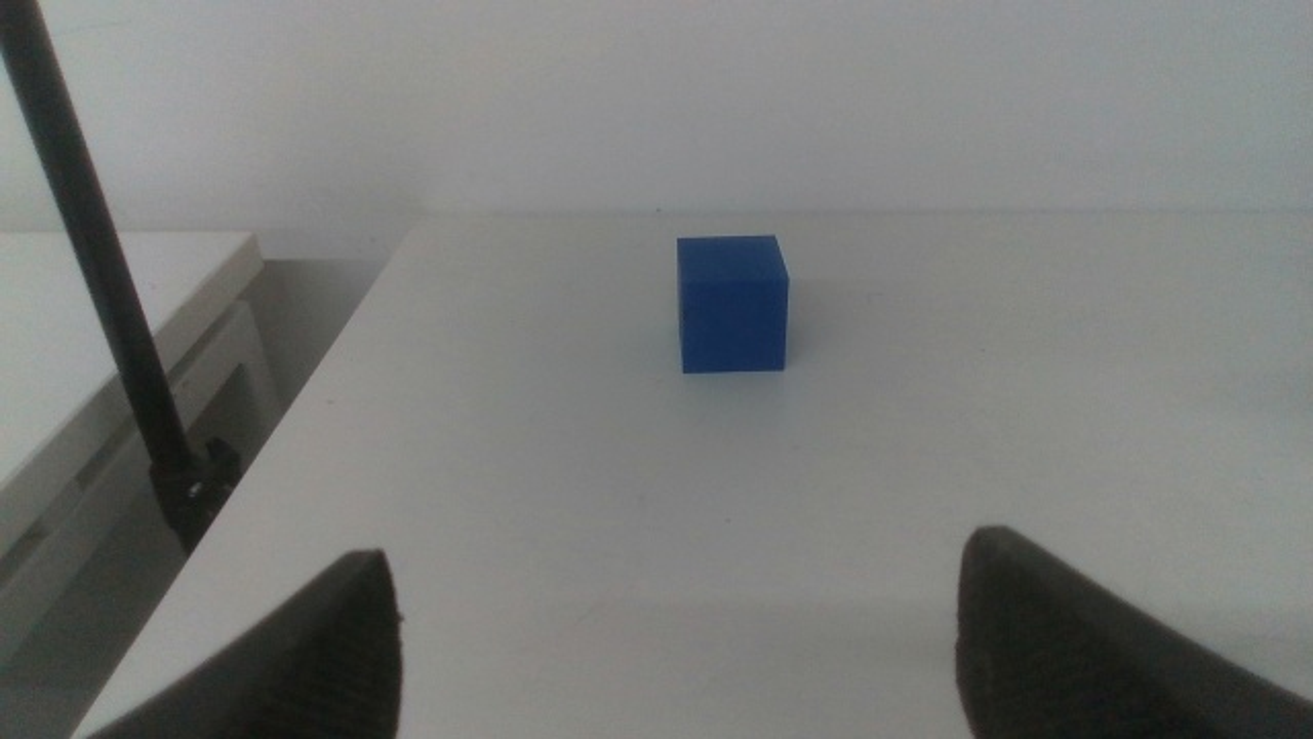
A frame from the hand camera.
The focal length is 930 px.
What gripper opening do I need for the blue cube?
A) 5.0 cm
B) 3.4 cm
C) 7.1 cm
D) 2.4 cm

A) 5.0 cm

What's the z-distance of the blue cube from the camera?
A) 43.2 cm
B) 78.0 cm
C) 23.9 cm

A) 43.2 cm

